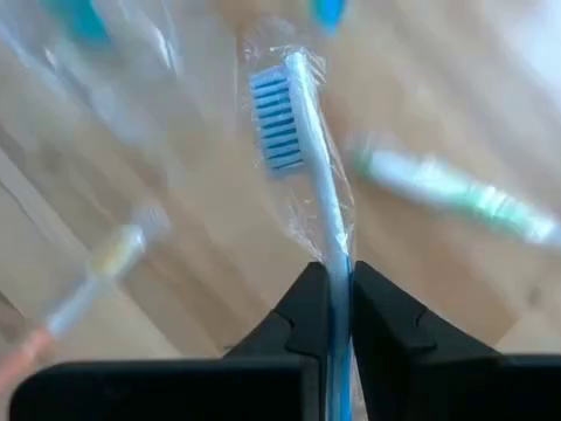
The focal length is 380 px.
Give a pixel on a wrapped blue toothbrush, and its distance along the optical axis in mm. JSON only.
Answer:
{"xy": [297, 152], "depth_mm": 96}

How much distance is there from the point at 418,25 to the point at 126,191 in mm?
225

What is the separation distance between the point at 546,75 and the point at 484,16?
6.3cm

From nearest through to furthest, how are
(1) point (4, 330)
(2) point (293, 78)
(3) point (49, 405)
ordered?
(3) point (49, 405)
(2) point (293, 78)
(1) point (4, 330)

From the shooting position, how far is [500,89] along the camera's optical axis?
26.0cm

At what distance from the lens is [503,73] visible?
0.263 metres

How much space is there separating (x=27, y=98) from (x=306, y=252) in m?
0.184

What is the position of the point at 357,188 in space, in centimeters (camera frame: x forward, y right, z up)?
(23.8, 4.9, 1.4)

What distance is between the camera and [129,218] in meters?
0.221

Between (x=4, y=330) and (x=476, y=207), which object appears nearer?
(x=4, y=330)

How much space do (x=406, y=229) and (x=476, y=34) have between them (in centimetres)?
15.7

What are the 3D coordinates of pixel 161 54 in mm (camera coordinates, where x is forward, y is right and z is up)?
(238, -73, 97)

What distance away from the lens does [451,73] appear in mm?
258

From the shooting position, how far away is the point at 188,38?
9.53 inches

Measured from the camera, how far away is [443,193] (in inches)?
9.56

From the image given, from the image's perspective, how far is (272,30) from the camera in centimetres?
24.9

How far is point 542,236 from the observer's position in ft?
0.807

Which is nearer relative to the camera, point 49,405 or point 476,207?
point 49,405
